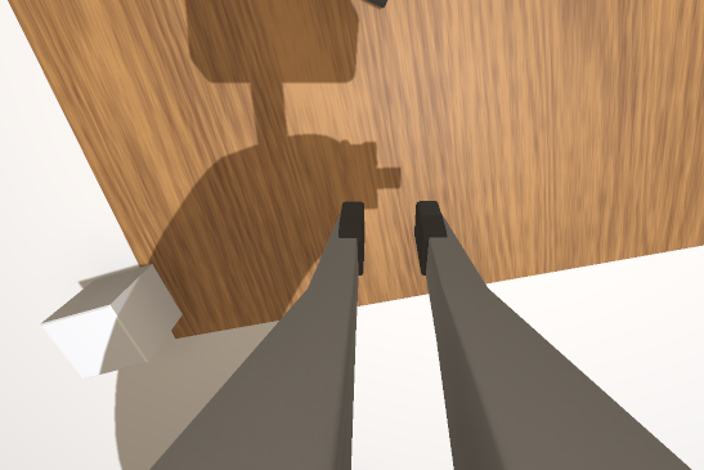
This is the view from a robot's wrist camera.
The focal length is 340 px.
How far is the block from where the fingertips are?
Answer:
About 161 mm
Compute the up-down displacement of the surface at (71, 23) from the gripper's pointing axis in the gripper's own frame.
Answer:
Up by 50 mm
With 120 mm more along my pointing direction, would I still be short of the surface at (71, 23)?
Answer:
No
